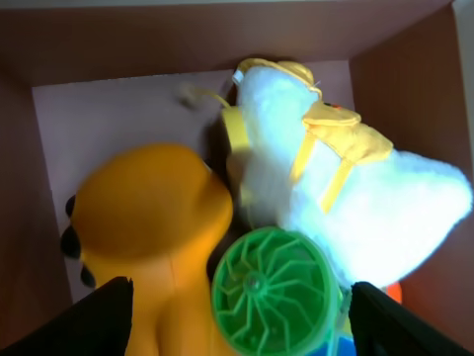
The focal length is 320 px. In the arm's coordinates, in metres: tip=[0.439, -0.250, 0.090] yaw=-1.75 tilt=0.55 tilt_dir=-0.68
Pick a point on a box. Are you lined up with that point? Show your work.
Box: at (37, 110)
Spot straight below the gripper: (214, 262)
Offset right in the picture ≈ -0.083 m
Offset up in the picture ≈ 0.069 m
Picture right, in the arm's axes = (cos(yaw), sin(yaw)) = (cos(-1.75), sin(-1.75)) = (-0.178, -0.984)
Picture up, in the arm's axes = (-sin(yaw), cos(yaw)) = (0.984, -0.178)
Move = offset right × picture right + offset up × picture up = -0.083 × (-0.178, -0.984) + 0.069 × (0.984, -0.178) = (0.083, 0.069) m
New position = tip + move = (0.439, -0.250) + (0.083, 0.069) = (0.522, -0.181) m
Distance to move = √(0.083² + 0.069²) = 0.108 m
Lined up (within 0.02 m)? 0.108 ≥ 0.02, so no
